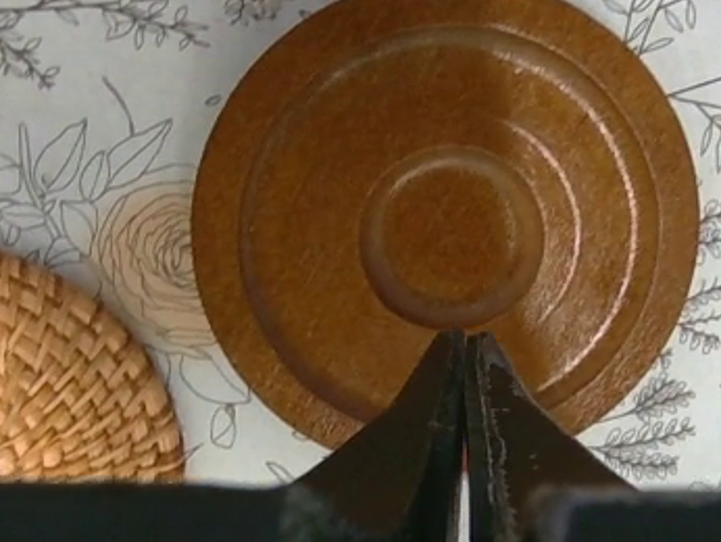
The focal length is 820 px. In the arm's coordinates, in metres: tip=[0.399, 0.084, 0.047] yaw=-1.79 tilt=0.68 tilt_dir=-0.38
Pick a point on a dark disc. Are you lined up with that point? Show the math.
Dark disc: at (446, 117)
Where the gripper would land if it went straight down: (448, 303)
Error right in the picture ≈ 0.000 m
Error up in the picture ≈ 0.041 m
Picture right, in the arm's axes = (cos(yaw), sin(yaw)) = (cos(-1.79), sin(-1.79)) = (-0.217, -0.976)
Picture up, in the arm's axes = (-sin(yaw), cos(yaw)) = (0.976, -0.217)
Move = error right × picture right + error up × picture up = 0.000 × (-0.217, -0.976) + 0.041 × (0.976, -0.217) = (0.040, -0.009) m
Goal = tip + move = (0.399, 0.084) + (0.040, -0.009) = (0.439, 0.075) m
Distance to move = √(0.040² + (-0.009)²) = 0.041 m
Lined up (within 0.02 m)? 0.041 ≥ 0.02, so no
